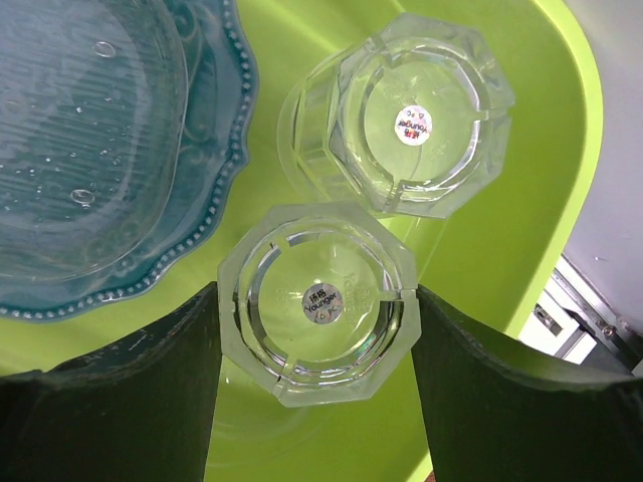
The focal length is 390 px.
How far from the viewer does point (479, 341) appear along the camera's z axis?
0.296 feet

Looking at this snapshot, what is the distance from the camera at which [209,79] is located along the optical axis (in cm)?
17.1

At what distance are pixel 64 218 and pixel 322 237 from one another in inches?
4.98

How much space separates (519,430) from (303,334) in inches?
3.15

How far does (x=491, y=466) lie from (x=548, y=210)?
0.12 meters

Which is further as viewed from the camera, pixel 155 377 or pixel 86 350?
pixel 86 350

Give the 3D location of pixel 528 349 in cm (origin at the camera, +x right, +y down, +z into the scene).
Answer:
(4.5, 2.3, 8.6)

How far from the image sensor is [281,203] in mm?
213

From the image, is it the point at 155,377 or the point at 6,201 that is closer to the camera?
the point at 155,377

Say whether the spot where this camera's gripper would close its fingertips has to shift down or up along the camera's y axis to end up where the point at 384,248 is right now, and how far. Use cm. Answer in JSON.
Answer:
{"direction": "up", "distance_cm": 1.8}

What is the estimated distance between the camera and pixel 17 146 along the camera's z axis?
0.560ft

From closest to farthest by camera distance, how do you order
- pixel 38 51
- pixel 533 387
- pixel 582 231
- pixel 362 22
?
1. pixel 533 387
2. pixel 38 51
3. pixel 362 22
4. pixel 582 231

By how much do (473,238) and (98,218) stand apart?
18.1cm

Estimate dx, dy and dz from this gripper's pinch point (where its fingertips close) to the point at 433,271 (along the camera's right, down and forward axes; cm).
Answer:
(6.2, -0.5, 6.9)

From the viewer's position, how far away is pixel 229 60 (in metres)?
0.17

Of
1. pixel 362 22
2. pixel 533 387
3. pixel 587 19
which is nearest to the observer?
pixel 533 387

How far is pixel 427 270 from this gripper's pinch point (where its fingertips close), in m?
0.09

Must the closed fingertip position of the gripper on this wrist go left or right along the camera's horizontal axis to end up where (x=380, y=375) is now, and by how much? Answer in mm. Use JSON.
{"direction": "right", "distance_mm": 20}

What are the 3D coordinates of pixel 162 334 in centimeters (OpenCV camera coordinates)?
(-4.0, 2.2, 9.5)

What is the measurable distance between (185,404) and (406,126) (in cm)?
10.4

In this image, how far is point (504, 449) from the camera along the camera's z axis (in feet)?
0.23

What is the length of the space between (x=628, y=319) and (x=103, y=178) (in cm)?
40.5

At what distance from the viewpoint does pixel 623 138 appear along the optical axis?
0.18 meters

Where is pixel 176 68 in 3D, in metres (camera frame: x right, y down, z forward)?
(-0.065, -0.077, 0.170)

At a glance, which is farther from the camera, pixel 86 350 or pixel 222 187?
pixel 86 350

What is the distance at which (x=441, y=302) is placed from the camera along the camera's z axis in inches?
4.84

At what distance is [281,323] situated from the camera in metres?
0.13
